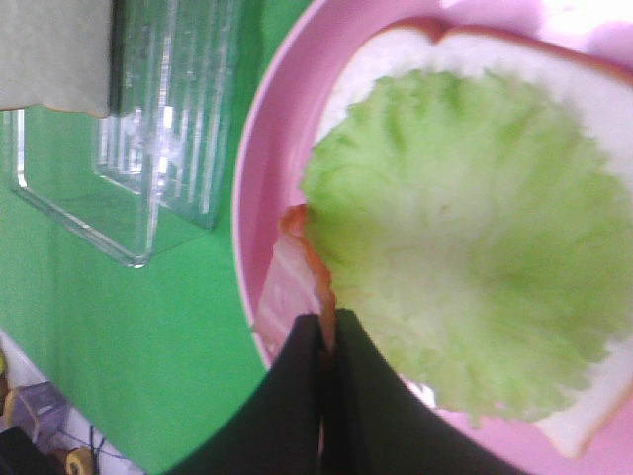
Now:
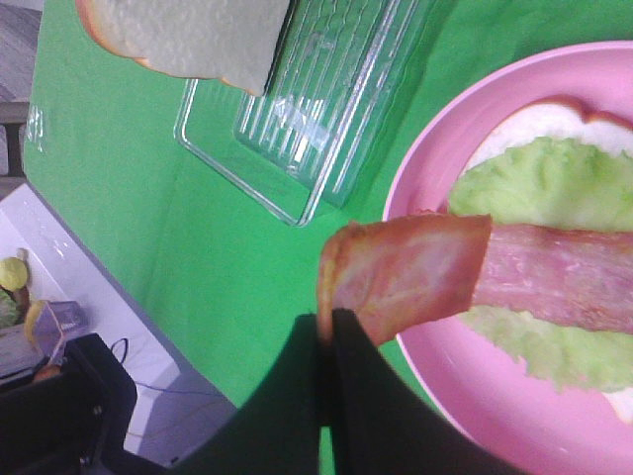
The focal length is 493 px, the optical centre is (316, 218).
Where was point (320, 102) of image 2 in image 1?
[170, 107]
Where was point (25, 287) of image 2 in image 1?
[3, 375]
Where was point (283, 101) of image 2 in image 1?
[132, 116]
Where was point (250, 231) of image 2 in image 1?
[135, 277]
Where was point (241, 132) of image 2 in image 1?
[102, 164]
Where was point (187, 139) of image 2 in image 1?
[26, 184]
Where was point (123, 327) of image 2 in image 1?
hidden
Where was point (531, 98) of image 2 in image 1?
[371, 31]
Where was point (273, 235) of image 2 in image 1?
[157, 277]
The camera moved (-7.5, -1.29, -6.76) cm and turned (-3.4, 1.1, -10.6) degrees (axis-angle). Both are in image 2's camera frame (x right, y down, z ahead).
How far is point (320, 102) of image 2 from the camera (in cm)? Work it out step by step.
Match in image 1: (170, 107)
Lens distortion: small
Without the rotation = (170, 107) rotated by (3.4, -1.1, 10.6) degrees = (183, 49)
Shift in x = 183 - 320 = -137 px
Pixels from centre = 183 - 316 = -133 px
Depth = (focal length * move right - pixels from centre * move ahead) / shift = (493 * (-7.5) - (-133) * (-6.76)) / (-137) = (-3697.5 - 899.08) / (-137) = -4596.58 / (-137) = 33.6 cm
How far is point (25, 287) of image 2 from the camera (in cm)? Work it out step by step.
Match in image 1: (3, 375)
Lens distortion: small
Without the rotation = (3, 375) rotated by (3.4, -1.1, 10.6) degrees = (-27, 285)
Shift in x = -27 - 25 = -52 px
Pixels from centre = -27 - 316 = -343 px
Depth = (focal length * move right - pixels from centre * move ahead) / shift = (493 * (-7.5) - (-343) * (-6.76)) / (-52) = (-3697.5 - 2318.68) / (-52) = -6016.18 / (-52) = 115.7 cm
